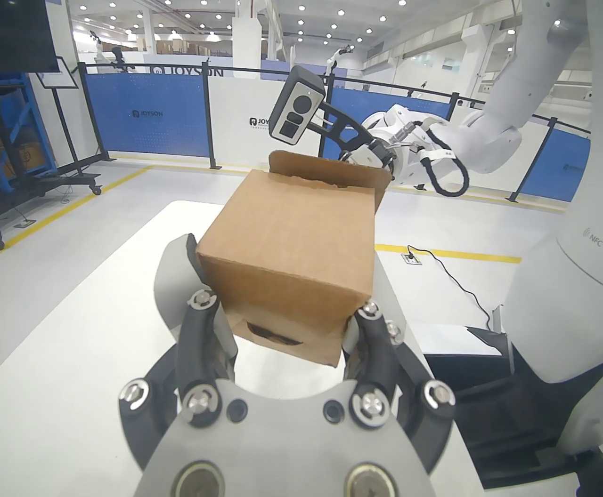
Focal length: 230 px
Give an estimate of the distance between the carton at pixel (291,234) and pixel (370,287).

1.6 inches

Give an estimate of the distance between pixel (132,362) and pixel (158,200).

86.9 inches

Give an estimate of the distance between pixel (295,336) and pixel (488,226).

119.5 inches

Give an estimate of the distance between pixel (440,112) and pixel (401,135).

129.6 inches

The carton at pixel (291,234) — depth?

4.0 inches

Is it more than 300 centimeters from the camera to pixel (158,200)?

no

